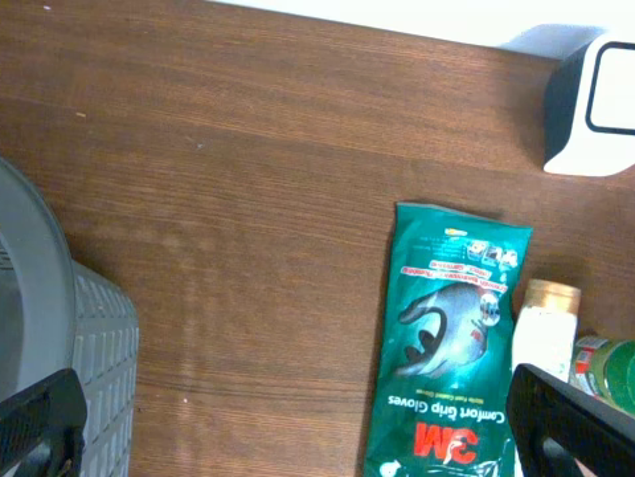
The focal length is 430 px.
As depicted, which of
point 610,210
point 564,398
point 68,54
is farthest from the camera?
point 610,210

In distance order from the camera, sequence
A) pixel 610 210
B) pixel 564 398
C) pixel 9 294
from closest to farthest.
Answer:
pixel 564 398, pixel 9 294, pixel 610 210

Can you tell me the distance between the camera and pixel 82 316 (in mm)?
208

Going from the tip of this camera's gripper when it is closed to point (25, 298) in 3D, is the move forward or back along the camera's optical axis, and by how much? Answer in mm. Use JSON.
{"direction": "forward", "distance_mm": 49}

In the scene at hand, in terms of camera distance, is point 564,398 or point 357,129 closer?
point 564,398

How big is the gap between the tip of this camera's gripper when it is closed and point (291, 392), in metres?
0.347

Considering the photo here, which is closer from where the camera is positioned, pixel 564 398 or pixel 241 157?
pixel 564 398

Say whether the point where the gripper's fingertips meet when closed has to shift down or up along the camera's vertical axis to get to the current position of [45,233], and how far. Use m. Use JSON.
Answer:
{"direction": "up", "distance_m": 0.036}

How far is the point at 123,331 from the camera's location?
328mm

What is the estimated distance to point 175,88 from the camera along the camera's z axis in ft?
1.494

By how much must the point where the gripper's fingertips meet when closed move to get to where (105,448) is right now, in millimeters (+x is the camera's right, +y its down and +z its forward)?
(-133, 102, 176)

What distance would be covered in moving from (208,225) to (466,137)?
0.301 meters

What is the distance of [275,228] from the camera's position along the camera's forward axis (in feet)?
1.461

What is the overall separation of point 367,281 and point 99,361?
271mm

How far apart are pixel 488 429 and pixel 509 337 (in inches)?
3.60

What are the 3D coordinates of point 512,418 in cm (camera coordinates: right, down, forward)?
(4.3, 4.0, 9.6)

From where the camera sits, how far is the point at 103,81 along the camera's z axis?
0.447 m

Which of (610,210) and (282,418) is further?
(610,210)

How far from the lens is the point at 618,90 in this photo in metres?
0.429

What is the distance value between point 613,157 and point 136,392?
1.750 ft

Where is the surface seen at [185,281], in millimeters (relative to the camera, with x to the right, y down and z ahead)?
(-132, 43, 425)

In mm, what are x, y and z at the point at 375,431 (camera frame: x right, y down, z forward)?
(55, 186, 417)

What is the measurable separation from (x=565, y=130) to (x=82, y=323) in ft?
1.538

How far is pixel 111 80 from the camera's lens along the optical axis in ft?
1.471

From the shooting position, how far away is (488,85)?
19.77 inches

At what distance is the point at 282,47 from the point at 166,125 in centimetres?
15.6

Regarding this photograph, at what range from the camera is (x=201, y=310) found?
0.422 m
